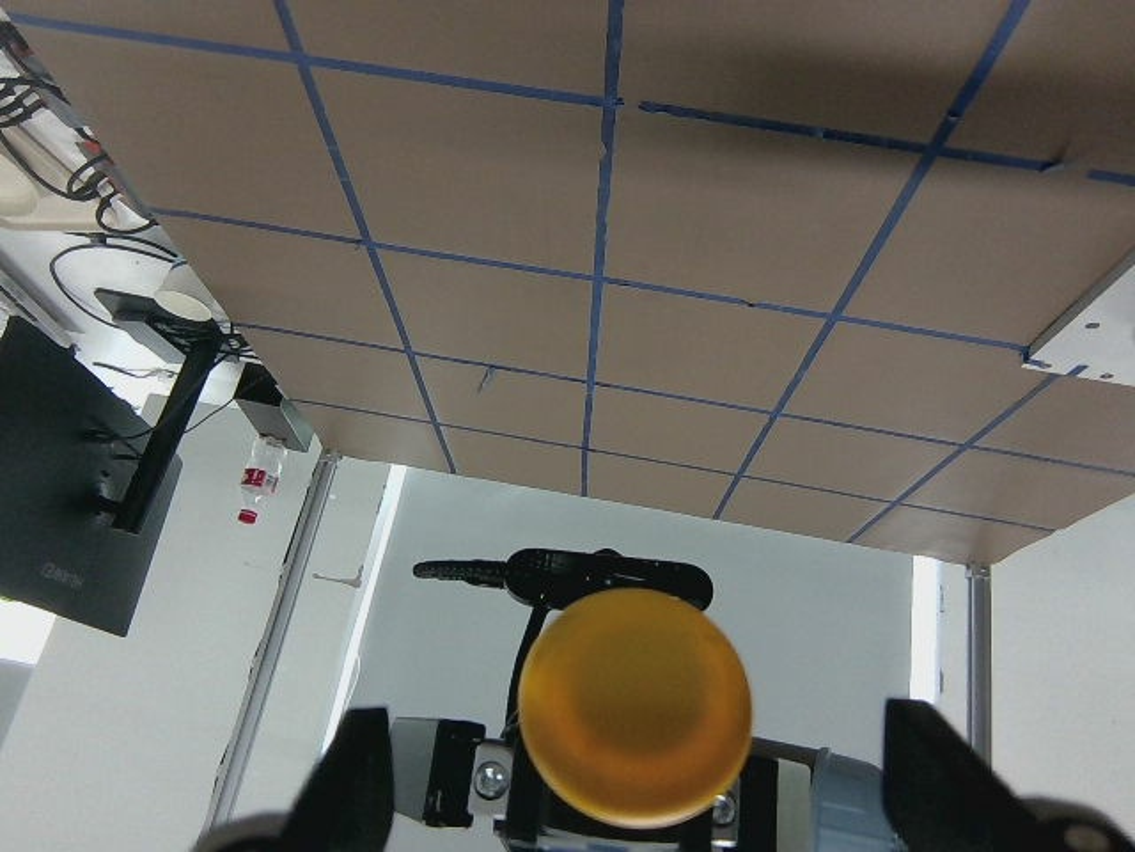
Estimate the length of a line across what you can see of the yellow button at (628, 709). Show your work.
Physical size ≈ 6.4 cm
Edge pixels: (518, 709), (751, 709)
Apparent size = 751 − 518 = 233 px
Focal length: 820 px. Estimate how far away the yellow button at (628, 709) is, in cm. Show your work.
Depth = focal length × physical size / apparent size = 820 × 6.4 / 233 = 22.5 cm
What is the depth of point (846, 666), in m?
1.829
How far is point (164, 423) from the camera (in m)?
1.235
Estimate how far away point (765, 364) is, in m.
0.946
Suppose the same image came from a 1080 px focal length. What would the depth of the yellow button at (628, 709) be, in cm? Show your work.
Depth = focal length × physical size / apparent size = 1080 × 6.4 / 233 = 29.7 cm
